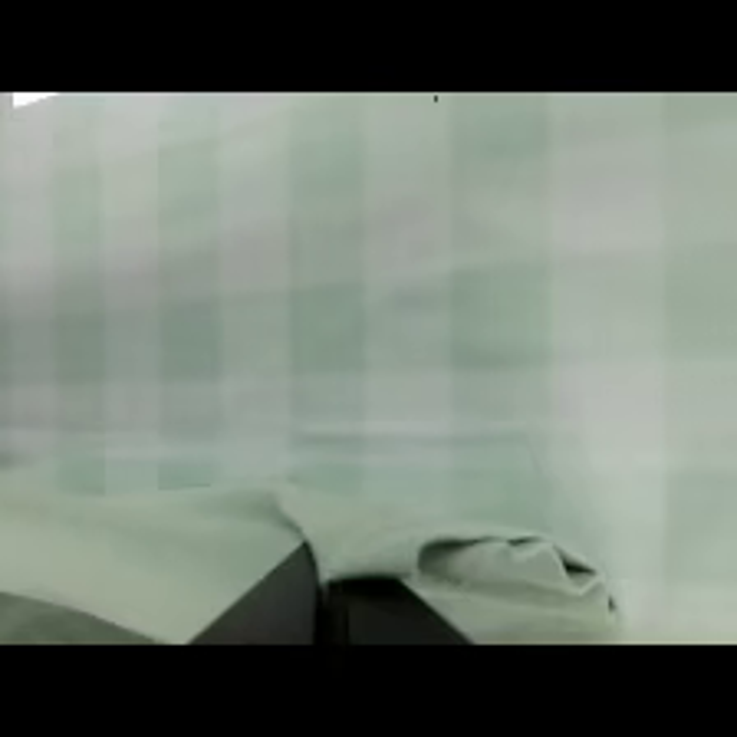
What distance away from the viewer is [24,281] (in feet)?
1.457

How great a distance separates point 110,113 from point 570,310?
0.271 m

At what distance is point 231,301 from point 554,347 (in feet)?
0.515

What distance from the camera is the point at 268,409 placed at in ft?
1.175

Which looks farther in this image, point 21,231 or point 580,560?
point 21,231

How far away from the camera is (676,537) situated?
0.884 ft

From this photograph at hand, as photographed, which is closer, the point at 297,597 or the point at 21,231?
the point at 297,597

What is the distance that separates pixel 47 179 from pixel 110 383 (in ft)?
0.418

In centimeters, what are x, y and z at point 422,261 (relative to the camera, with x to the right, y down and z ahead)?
(4.4, -6.3, 31.9)

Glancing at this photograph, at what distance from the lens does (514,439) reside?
0.299m

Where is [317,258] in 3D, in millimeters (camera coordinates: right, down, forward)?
(-1, -69, 345)

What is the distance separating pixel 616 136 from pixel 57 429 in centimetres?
32.0

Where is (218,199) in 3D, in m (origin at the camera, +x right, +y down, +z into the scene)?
(-0.050, -0.104, 0.373)

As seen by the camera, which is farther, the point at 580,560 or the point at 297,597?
the point at 580,560

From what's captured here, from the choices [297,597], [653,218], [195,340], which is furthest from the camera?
[195,340]

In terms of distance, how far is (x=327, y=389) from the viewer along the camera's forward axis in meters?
0.342

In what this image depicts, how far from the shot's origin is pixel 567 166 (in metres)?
0.290

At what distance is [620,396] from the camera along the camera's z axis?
27.8 cm

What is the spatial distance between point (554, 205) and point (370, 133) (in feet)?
0.296

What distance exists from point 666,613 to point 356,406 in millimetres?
145

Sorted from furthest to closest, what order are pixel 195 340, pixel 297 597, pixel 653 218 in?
pixel 195 340 > pixel 653 218 > pixel 297 597

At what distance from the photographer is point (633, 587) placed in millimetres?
278

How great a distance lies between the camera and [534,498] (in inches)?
11.60
